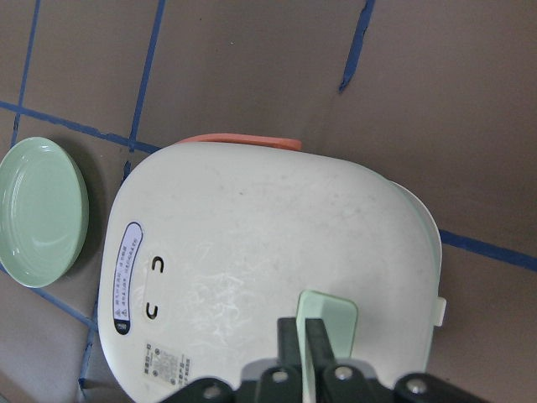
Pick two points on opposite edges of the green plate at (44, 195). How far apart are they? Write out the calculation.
Real size ≈ 19.2 cm
Edges: (44, 138), (44, 285)
Size in the image = 285 - 138 = 147 px
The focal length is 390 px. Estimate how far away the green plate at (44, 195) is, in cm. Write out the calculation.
Depth = focal length × real size / size in the image = 390 × 19.2 / 147 = 50.9 cm
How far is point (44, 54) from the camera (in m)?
0.54
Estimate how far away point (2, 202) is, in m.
0.56
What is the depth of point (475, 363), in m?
0.30
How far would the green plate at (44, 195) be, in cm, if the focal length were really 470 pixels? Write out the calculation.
Depth = focal length × real size / size in the image = 470 × 19.2 / 147 = 61.4 cm
